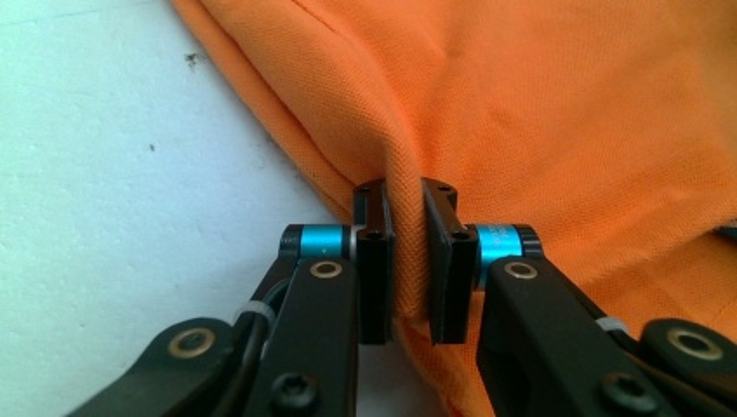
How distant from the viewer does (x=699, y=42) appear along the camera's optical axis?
0.641 ft

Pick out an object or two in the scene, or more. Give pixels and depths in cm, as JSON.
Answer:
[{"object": "orange garment", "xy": [539, 112], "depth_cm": 15.8}, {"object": "white mat", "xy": [129, 174], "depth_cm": 11.8}]

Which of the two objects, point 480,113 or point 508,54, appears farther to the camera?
point 508,54

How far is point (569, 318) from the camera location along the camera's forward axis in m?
0.060

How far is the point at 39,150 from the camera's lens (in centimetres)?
11.7

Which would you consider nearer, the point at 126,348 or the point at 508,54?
the point at 126,348

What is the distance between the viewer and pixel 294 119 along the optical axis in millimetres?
119

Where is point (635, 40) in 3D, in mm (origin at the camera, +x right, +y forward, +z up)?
(134, 188, 84)

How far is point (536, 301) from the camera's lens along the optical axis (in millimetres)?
64

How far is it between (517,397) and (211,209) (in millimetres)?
96

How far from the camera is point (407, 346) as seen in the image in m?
0.091

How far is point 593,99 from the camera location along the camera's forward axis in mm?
168

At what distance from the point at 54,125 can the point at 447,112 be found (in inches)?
5.29

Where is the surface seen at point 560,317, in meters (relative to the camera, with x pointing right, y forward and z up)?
(0.031, 0.060, -0.017)

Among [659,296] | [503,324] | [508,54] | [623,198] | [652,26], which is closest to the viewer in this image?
[503,324]

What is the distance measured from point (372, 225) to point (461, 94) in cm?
9.0

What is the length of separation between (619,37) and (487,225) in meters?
0.165

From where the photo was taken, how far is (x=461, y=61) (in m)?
0.162
